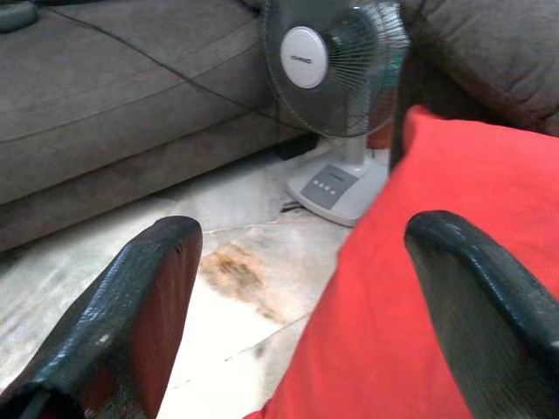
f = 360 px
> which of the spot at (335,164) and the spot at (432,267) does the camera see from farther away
the spot at (335,164)
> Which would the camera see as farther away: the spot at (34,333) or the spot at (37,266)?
the spot at (37,266)
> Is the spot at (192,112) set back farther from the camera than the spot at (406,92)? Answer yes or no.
yes
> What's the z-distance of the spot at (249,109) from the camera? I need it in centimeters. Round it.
approx. 81 cm
